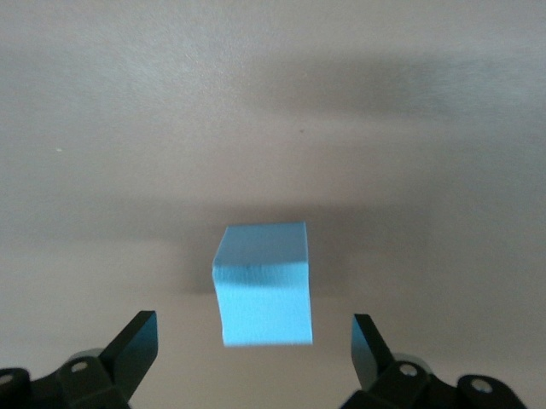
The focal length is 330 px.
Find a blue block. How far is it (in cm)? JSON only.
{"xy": [260, 266], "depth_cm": 18.2}
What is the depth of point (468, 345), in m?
0.271
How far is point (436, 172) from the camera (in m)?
0.223
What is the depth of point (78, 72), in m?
0.211
